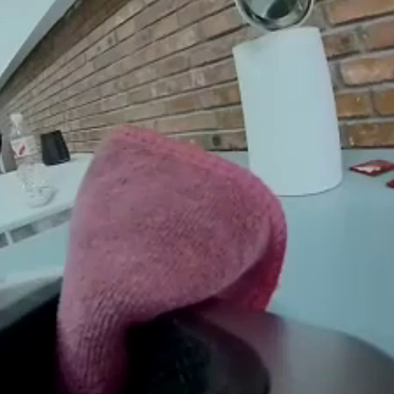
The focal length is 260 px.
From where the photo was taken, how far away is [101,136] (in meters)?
1.097

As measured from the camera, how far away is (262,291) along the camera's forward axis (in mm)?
108

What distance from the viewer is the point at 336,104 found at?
532mm

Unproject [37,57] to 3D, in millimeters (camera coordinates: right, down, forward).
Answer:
(-927, -855, 1265)

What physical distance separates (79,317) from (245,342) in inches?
1.78

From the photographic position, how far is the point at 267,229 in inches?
3.81

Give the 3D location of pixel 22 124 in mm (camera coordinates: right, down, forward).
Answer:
(-466, -193, 593)

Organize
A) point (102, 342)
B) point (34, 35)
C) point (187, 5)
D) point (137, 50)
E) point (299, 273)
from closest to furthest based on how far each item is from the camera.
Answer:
point (102, 342) < point (299, 273) < point (187, 5) < point (137, 50) < point (34, 35)

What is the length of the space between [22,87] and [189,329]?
7.119 feet

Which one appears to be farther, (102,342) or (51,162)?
(51,162)

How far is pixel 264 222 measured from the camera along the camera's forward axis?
0.095 m

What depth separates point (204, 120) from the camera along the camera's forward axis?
0.742 m

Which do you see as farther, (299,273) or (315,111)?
(315,111)

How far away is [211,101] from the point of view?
70.4 centimetres

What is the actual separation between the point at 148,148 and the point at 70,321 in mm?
65

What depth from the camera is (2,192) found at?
2.180 feet

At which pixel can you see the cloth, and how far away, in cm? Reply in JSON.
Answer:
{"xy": [166, 266], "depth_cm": 8.0}

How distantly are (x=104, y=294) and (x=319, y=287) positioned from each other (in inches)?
7.50
